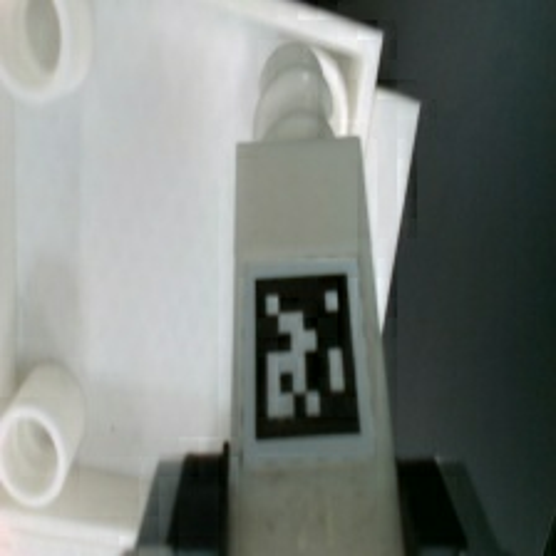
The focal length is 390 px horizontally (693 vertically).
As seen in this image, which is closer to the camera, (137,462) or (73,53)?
(73,53)

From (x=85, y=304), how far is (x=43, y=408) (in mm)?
33

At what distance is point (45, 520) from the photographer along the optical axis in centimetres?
19.1

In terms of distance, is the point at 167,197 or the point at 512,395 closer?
the point at 167,197

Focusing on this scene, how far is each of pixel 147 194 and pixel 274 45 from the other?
73 mm

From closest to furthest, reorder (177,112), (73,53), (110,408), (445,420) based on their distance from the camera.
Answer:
(73,53) < (177,112) < (110,408) < (445,420)

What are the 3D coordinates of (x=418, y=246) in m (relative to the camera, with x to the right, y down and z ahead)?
(0.073, -0.008, 0.211)

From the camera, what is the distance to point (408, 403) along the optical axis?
22.9cm

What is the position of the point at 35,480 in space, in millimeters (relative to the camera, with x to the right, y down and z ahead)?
(-120, 57, 192)

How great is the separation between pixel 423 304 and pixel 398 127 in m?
0.072

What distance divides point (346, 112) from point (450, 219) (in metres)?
0.073

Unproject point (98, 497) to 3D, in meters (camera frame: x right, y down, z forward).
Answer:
(-0.095, 0.065, 0.204)

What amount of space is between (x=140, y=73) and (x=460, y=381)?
19.6cm

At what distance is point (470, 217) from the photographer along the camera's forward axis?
210mm

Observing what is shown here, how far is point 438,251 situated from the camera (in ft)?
0.697

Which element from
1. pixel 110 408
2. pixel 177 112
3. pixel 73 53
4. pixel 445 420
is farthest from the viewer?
pixel 445 420

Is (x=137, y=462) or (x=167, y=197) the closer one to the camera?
(x=167, y=197)

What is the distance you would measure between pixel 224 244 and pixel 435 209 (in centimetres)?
11.1

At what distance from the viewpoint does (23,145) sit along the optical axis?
0.182 meters

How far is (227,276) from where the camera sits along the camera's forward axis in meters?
0.203

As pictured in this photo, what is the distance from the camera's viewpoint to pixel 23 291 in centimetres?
19.5

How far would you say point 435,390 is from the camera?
229 mm

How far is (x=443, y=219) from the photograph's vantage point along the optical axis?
0.209m
